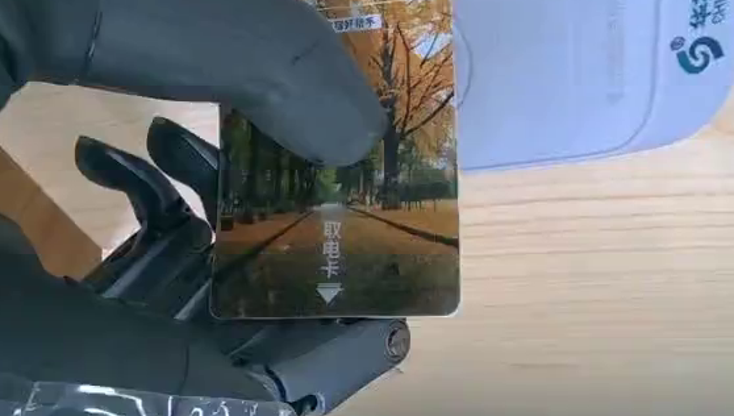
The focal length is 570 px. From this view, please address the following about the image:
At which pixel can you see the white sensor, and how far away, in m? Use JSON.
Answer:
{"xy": [588, 28], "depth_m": 0.133}

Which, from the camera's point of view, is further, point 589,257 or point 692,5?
point 589,257

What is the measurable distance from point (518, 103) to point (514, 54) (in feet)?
0.04

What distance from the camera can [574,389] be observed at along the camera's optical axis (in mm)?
326

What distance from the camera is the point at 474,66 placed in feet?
0.47

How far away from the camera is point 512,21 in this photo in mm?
135

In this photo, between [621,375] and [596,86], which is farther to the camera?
[621,375]

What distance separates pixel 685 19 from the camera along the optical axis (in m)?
0.13

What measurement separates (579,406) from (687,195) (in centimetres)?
18.5

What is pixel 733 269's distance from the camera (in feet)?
0.75

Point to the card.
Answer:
(337, 207)

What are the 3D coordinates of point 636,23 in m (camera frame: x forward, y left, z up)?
(0.130, -0.062, 0.043)

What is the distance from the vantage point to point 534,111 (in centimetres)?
14.9

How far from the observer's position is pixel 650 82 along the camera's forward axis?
14.0 centimetres

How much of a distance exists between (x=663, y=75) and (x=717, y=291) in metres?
0.15

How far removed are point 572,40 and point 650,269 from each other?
14.0 centimetres

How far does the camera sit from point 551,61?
140 millimetres

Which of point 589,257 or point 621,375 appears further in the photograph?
point 621,375

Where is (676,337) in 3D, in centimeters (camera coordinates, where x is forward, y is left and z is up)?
(27.3, -15.0, -6.3)
